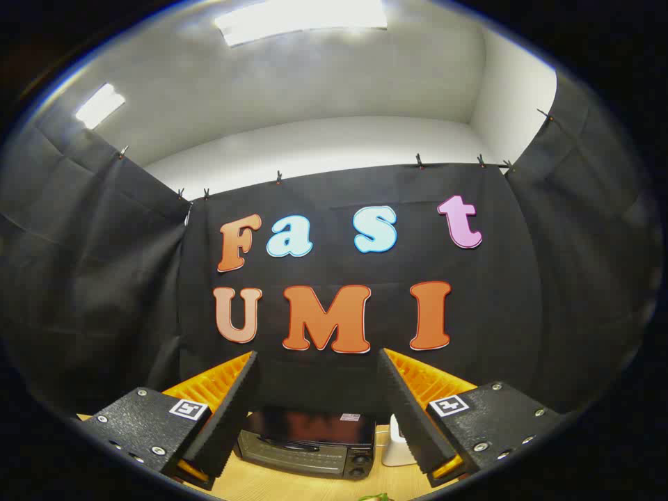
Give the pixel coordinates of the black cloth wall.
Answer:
[94, 277]

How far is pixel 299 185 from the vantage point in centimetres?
107.5

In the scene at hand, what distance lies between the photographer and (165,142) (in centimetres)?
184.1

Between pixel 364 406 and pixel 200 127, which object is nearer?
pixel 364 406

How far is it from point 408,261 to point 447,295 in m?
0.208

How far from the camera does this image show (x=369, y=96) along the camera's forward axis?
1.705m

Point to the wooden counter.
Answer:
[282,483]

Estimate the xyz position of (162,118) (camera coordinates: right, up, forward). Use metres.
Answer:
(-1.755, 1.655, 1.462)

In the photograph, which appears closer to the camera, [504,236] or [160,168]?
[504,236]

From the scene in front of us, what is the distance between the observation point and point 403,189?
3.102ft

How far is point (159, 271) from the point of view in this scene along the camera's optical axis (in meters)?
0.897

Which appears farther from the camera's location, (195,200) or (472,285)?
(195,200)

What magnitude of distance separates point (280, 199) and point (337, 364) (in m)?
0.876

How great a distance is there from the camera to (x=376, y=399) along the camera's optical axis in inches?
25.10

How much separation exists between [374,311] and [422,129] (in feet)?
6.821

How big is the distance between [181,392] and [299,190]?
1.081 metres

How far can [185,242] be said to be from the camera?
1.093 m

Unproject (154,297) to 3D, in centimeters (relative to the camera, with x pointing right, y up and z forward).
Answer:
(-86.8, -25.3, 82.9)

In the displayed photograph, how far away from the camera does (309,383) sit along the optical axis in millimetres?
706
